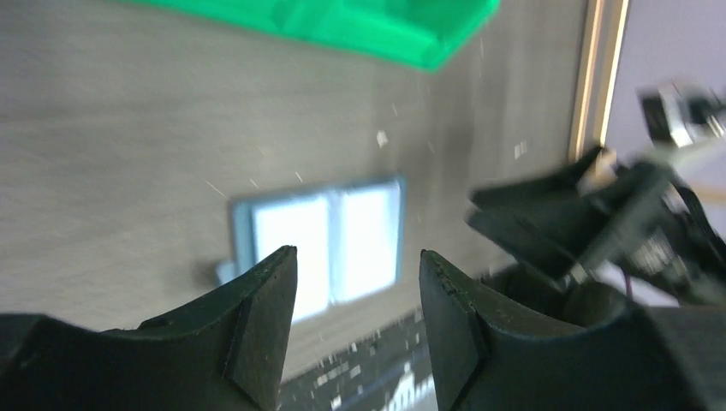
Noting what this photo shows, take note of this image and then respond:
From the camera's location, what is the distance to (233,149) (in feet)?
0.773

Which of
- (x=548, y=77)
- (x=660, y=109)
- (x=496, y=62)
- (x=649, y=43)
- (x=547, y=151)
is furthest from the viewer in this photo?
(x=649, y=43)

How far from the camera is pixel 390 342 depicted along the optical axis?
389 mm

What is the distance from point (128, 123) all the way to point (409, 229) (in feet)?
0.813

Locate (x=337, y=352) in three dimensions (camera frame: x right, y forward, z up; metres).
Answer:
(-0.023, 0.343, -0.134)

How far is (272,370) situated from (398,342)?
1.034ft

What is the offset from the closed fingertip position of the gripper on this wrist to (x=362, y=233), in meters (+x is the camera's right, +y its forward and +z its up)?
(0.002, 0.159, -0.003)

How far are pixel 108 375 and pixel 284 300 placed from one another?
7.9 cm

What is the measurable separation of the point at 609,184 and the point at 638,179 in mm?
15

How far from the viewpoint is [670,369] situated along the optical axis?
3.2 cm

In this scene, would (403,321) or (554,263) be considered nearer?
(554,263)

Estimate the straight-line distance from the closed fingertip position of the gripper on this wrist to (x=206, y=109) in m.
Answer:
0.138

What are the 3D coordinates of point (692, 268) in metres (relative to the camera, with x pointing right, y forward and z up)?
(0.232, 0.257, -0.042)

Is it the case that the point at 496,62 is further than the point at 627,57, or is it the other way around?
the point at 627,57

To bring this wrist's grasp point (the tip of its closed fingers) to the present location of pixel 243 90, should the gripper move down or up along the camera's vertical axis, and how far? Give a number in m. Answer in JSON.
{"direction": "up", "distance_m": 0.091}

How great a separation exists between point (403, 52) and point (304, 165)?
10.7cm

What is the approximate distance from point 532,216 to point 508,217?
1.5cm

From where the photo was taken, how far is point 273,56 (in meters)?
0.237

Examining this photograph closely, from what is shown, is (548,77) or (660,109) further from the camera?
(548,77)

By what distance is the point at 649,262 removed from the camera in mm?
261

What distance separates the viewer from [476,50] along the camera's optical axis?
1.182 feet

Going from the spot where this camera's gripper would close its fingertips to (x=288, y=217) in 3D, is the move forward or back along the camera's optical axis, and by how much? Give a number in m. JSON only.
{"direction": "forward", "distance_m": 0.113}

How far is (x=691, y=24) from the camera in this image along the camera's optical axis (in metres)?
0.528

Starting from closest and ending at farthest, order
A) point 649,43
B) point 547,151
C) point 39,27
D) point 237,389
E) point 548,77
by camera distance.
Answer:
point 237,389 < point 39,27 < point 548,77 < point 547,151 < point 649,43

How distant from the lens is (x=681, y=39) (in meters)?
0.537

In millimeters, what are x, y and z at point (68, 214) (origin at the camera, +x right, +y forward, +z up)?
(-153, 190, -3)

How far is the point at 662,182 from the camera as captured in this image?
22.3 centimetres
